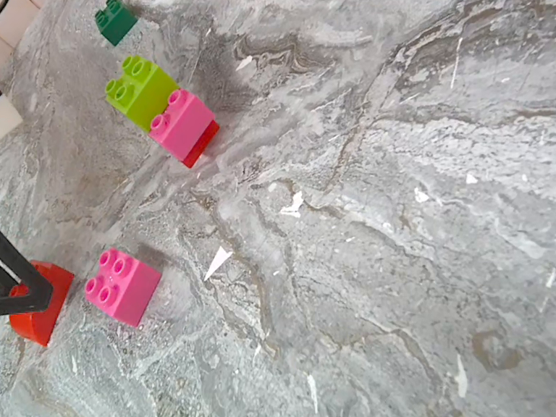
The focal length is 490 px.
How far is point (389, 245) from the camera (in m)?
0.204
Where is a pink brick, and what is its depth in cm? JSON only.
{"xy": [122, 287], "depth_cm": 27.3}
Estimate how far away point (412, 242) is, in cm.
19.9
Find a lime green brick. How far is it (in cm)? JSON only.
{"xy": [141, 91], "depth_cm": 27.7}
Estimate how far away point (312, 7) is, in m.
0.308
